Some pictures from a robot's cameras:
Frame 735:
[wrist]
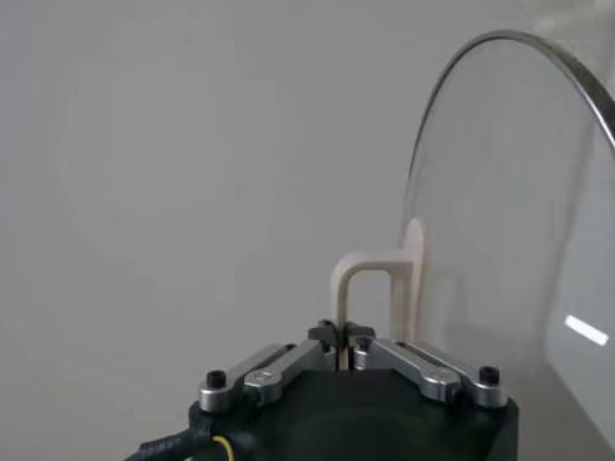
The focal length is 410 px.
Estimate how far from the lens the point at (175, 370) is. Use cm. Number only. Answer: 65
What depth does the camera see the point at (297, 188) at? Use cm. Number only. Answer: 55
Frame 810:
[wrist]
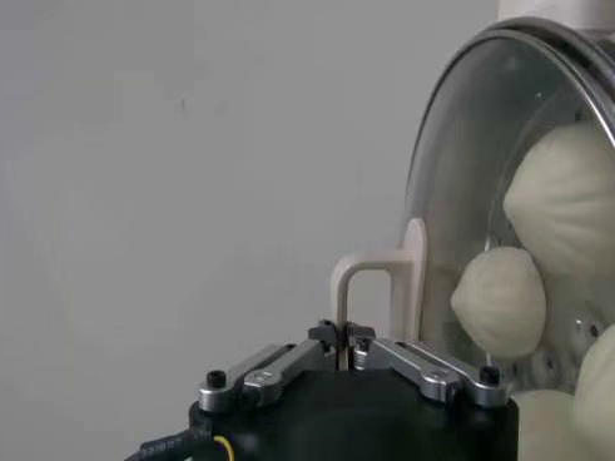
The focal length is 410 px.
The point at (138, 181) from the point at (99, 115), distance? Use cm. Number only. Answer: 9
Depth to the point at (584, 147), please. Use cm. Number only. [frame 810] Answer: 20
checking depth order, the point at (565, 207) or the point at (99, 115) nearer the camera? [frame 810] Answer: point at (565, 207)
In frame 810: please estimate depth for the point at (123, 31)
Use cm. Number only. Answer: 50
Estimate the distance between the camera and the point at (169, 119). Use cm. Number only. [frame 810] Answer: 51
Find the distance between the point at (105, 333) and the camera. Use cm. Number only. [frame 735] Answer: 64
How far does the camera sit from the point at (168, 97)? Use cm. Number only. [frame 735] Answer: 53
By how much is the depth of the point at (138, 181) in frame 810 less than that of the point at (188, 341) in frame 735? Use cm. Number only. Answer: 11
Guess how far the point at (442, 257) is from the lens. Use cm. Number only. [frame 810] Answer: 30
